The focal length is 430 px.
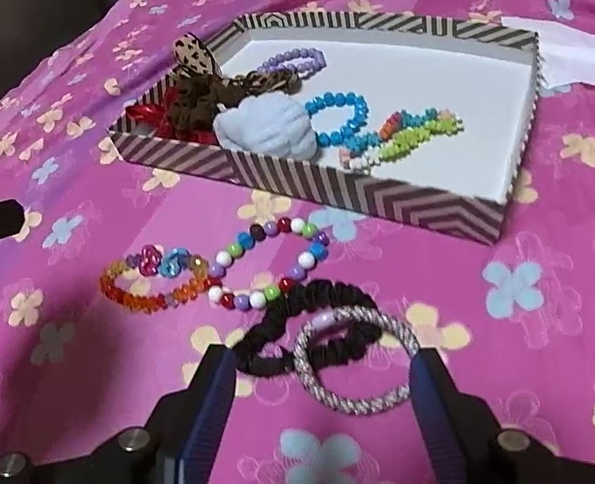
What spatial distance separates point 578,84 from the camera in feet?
0.991

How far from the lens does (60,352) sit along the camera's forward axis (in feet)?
0.841

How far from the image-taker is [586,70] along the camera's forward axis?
0.308m

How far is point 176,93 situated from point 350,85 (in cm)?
16.3

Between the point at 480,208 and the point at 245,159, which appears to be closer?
the point at 480,208

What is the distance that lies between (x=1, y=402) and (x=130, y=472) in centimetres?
26.1

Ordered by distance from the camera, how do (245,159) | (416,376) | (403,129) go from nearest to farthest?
1. (416,376)
2. (245,159)
3. (403,129)

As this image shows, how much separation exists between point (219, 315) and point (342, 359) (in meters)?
0.081

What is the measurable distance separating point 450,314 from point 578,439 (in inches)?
3.69

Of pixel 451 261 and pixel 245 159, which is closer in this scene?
pixel 451 261

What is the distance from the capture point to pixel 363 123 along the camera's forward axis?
0.323 metres

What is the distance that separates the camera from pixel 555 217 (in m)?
0.229

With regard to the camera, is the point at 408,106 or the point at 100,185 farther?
the point at 100,185

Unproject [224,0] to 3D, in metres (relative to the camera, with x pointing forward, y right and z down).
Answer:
(0.642, -0.129, -0.409)

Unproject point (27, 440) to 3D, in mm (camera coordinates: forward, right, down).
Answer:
(217, -176, 127)

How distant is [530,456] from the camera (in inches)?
2.62

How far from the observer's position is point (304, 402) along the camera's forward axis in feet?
0.661

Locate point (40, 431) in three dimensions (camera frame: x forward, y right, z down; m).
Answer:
(0.220, -0.166, 0.120)

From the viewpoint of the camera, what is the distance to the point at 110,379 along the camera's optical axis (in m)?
0.234

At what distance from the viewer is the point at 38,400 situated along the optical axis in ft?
0.771

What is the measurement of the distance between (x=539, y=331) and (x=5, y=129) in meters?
0.737

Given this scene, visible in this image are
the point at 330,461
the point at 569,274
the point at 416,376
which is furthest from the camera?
the point at 569,274

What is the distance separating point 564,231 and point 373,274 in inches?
4.73
